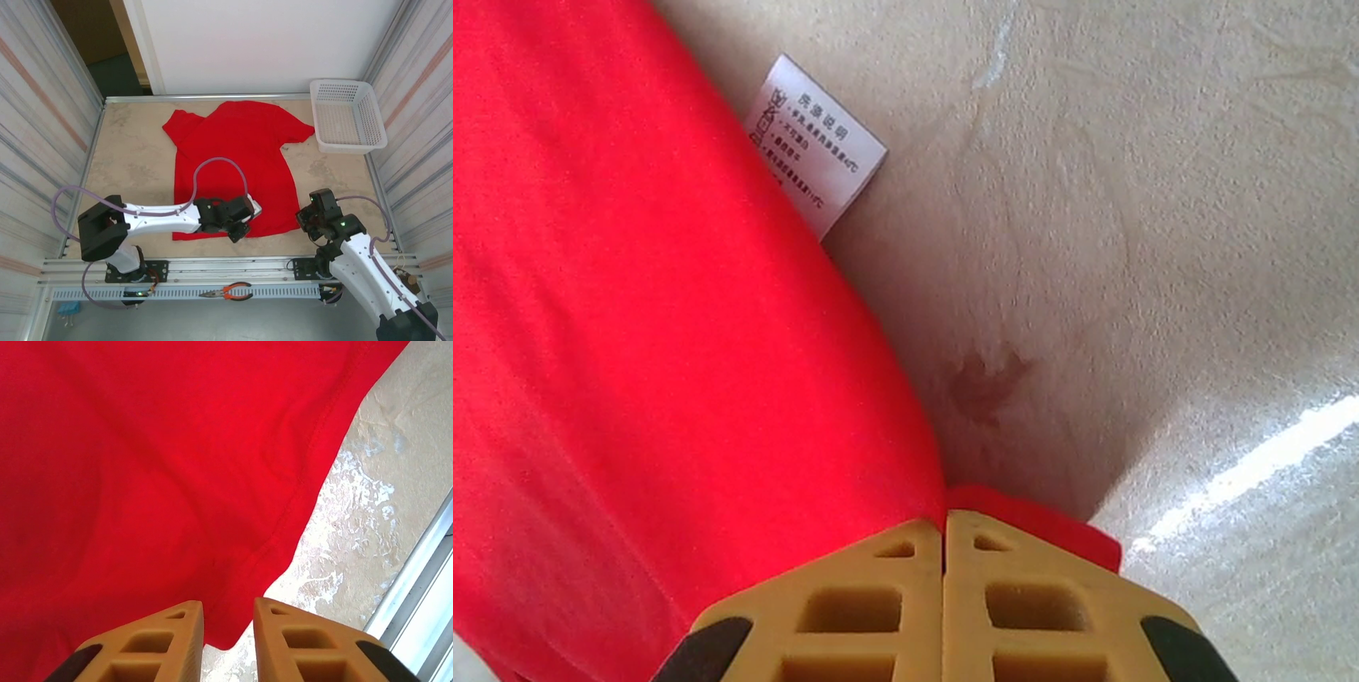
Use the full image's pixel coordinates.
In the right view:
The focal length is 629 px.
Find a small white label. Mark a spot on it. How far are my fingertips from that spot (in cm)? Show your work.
Where the fingertips would meet: at (946, 546), depth ≈ 9.4 cm
Small white label: at (815, 146), depth ≈ 13.0 cm
Forward = object depth - fingertip depth = 13.0 - 9.4 = 3.6 cm
Right of the fingertips ≈ -2.7 cm
Down from the fingertips ≈ -7.0 cm
Distance = sqrt(forward^2 + right^2 + down^2) = sqrt(3.6^2 + (-2.7)^2 + (-7.0)^2) = 8.3 cm
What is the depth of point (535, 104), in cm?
16.0
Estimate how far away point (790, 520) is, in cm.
16.4
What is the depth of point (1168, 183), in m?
0.099
